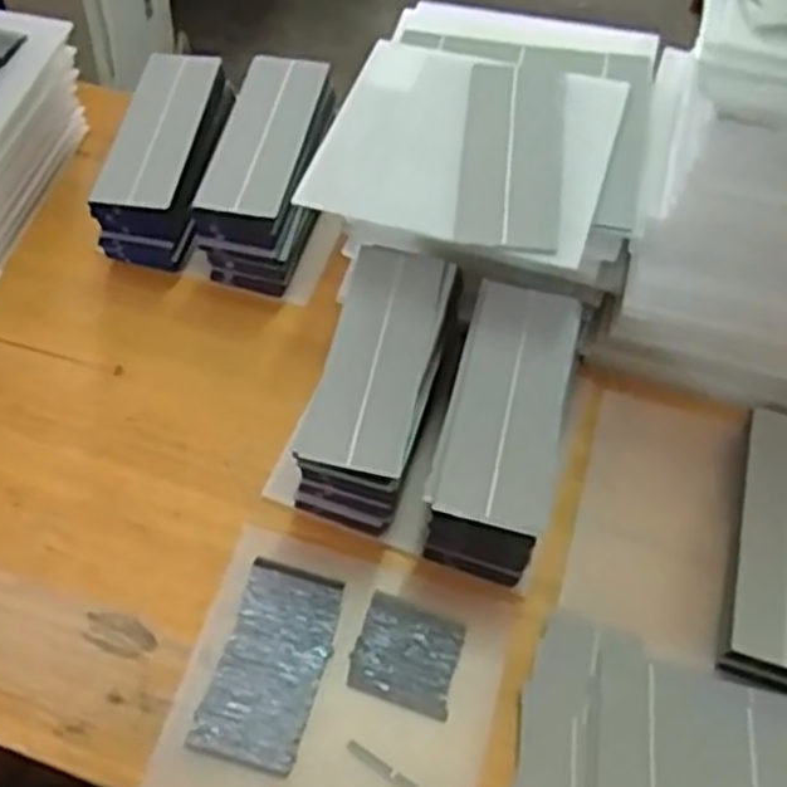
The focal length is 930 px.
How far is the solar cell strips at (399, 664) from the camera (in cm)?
48.8
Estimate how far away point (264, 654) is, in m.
0.48
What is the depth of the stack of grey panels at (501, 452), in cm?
51.9
